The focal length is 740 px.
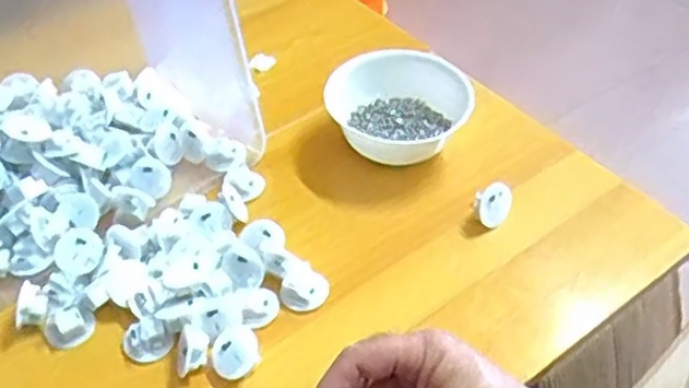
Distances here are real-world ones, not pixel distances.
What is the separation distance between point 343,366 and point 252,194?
20.2 cm

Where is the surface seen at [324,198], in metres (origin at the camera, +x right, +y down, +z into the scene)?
(-0.015, 0.003, 0.576)

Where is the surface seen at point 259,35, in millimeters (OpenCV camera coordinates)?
(-80, -149, 694)

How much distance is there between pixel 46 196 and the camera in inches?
21.18

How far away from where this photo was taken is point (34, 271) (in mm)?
515

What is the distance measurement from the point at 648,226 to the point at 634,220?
1.1 centimetres

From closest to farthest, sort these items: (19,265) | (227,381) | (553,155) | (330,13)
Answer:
(227,381)
(19,265)
(553,155)
(330,13)

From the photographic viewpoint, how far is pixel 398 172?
0.591m

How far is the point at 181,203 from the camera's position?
0.556m

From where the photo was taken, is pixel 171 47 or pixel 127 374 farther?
pixel 171 47

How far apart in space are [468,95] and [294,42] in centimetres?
19.7

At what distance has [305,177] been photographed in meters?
0.588

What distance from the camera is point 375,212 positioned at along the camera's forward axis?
562 mm

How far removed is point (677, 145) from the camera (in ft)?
5.553

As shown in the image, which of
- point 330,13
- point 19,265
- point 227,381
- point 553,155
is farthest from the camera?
point 330,13

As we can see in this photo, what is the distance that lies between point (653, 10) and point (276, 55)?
1840mm

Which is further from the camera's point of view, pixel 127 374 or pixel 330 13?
pixel 330 13

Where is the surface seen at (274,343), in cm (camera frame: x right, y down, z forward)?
(-4.6, 9.9, 48.7)

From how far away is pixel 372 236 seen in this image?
546 mm

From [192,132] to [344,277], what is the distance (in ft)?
0.562

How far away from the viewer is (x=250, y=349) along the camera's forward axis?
0.472 meters

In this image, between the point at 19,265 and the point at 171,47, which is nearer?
the point at 19,265

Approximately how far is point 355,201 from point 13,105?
0.889 ft
